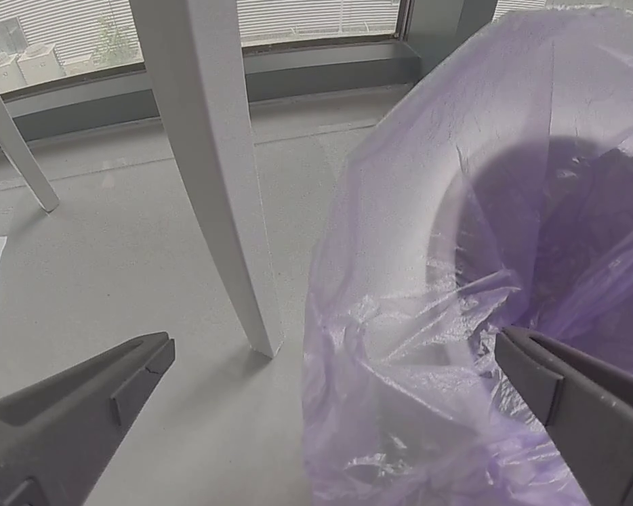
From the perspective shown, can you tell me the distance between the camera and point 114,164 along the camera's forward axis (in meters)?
0.48

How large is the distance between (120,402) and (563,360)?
10.5cm

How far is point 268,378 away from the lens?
34.1 centimetres

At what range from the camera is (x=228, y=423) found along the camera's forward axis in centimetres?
31.9

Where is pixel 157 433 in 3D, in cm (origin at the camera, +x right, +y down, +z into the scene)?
(-14.6, 17.5, 30.9)

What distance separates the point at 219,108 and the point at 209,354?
0.963 feet

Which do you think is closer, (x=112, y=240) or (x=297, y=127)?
(x=112, y=240)

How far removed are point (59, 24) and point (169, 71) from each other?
555mm

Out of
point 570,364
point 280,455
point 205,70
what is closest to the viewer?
point 570,364

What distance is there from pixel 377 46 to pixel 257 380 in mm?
562

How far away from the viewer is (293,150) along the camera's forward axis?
50.3cm

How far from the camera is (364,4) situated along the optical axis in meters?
0.50

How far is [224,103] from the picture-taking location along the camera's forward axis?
111 millimetres

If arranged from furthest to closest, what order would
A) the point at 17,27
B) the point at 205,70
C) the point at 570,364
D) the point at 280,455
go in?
the point at 17,27, the point at 280,455, the point at 205,70, the point at 570,364

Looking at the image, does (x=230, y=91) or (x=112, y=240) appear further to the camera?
(x=112, y=240)

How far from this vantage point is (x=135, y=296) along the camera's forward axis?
37.8cm

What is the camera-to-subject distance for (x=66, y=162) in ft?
1.56

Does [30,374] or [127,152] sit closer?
[30,374]

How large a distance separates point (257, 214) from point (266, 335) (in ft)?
0.48

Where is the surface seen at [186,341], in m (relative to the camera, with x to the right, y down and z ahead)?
(-0.131, 0.094, 0.357)

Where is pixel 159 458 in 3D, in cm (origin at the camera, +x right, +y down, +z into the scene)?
(-14.1, 19.4, 29.8)

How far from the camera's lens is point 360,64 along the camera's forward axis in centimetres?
53.3

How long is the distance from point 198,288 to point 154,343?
0.30 metres
